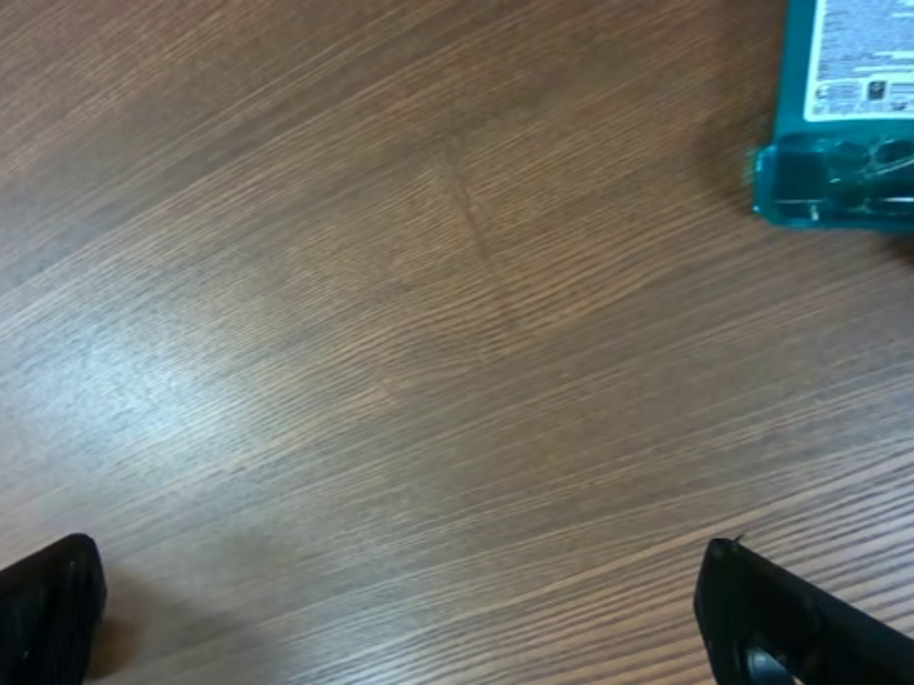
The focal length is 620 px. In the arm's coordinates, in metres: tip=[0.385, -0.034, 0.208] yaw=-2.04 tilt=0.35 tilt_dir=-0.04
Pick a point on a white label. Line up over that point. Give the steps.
White label: at (897, 48)
Spot straight below the gripper: (468, 362)
Offset right in the picture ≈ 0.162 m
Offset up in the picture ≈ 0.130 m
Picture right, in the arm's axes = (cos(yaw), sin(yaw)) = (cos(-2.04), sin(-2.04)) = (-0.452, -0.892)
Picture up, in the arm's axes = (-sin(yaw), cos(yaw)) = (0.892, -0.452)
Move = offset right × picture right + offset up × picture up = 0.162 × (-0.452, -0.892) + 0.130 × (0.892, -0.452) = (0.043, -0.203) m
New position = tip + move = (0.385, -0.034) + (0.043, -0.203) = (0.428, -0.237) m
Distance to move = √(0.043² + (-0.203)²) = 0.208 m
Lined up before moving (within 0.02 m)? 0.208 ≥ 0.02, so no
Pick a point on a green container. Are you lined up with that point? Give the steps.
Green container: at (873, 162)
Spot straight below the gripper: (468, 362)
Offset right in the picture ≈ 0.156 m
Offset up in the picture ≈ 0.088 m
Picture right, in the arm's axes = (cos(yaw), sin(yaw)) = (cos(-2.04), sin(-2.04)) = (-0.452, -0.892)
Picture up, in the arm's axes = (-sin(yaw), cos(yaw)) = (0.892, -0.452)
Move = offset right × picture right + offset up × picture up = 0.156 × (-0.452, -0.892) + 0.088 × (0.892, -0.452) = (0.008, -0.179) m
New position = tip + move = (0.385, -0.034) + (0.008, -0.179) = (0.393, -0.213) m
Distance to move = √(0.008² + (-0.179)²) = 0.179 m
Lined up (within 0.02 m)? 0.179 ≥ 0.02, so no
